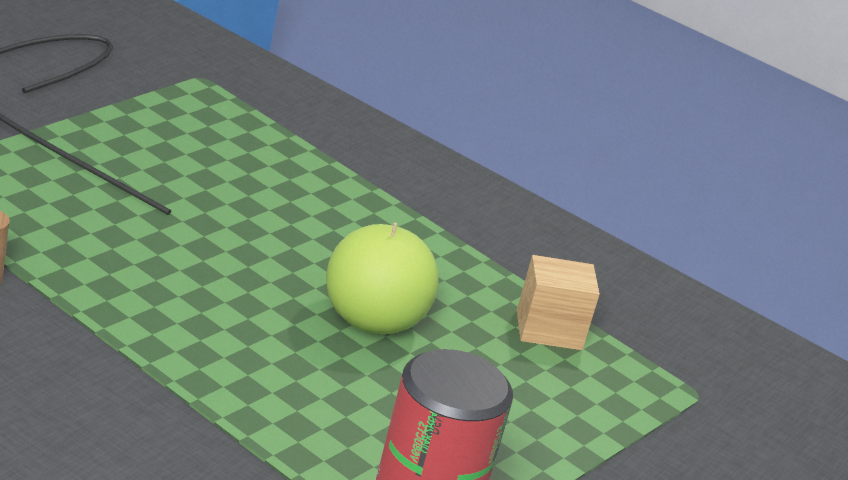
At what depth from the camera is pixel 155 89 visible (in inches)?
64.30

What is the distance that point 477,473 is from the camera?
1168mm

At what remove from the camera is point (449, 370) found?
117.0cm

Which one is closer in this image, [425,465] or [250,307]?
[425,465]

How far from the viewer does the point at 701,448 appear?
1371 millimetres

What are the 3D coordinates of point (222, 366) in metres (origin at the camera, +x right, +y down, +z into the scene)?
(-0.134, 0.084, 1.333)

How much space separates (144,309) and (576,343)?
0.31m

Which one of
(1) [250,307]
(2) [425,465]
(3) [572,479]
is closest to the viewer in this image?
(2) [425,465]

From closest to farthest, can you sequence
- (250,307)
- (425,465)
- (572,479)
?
(425,465) → (572,479) → (250,307)

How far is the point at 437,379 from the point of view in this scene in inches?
45.66

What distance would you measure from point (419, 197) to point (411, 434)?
0.44 metres

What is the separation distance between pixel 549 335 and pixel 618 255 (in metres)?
0.16

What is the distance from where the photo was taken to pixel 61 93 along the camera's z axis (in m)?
1.60

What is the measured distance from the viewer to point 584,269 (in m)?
1.44

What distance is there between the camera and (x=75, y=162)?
150.5 cm

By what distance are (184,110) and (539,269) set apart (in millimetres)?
354

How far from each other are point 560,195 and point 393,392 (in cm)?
191.8

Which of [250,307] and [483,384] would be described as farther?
[250,307]

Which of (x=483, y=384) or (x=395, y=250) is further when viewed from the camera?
(x=395, y=250)

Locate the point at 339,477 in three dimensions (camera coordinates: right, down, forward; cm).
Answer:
(-5.3, 14.9, 126.1)

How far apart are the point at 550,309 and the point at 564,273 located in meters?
0.03

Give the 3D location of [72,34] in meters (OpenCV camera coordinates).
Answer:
(-0.292, -0.171, 1.669)

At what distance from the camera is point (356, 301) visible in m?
1.36
